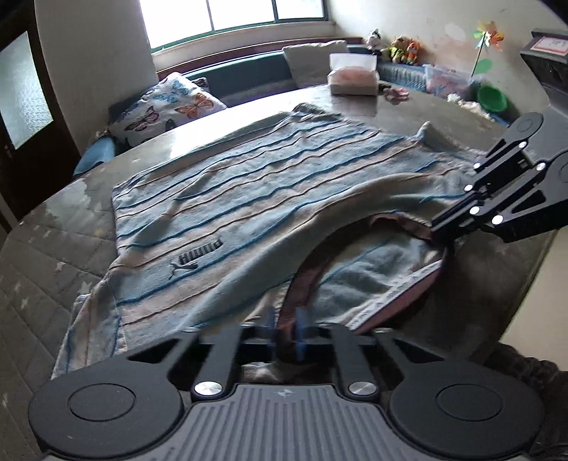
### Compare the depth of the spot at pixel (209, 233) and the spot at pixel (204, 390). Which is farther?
the spot at pixel (209, 233)

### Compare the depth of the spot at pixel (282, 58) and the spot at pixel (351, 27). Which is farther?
the spot at pixel (351, 27)

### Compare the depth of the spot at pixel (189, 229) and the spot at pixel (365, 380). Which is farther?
the spot at pixel (189, 229)

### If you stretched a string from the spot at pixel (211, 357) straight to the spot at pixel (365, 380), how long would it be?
5 centimetres

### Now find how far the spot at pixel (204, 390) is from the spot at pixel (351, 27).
326 centimetres

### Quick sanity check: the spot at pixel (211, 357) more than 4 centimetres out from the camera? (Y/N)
Y

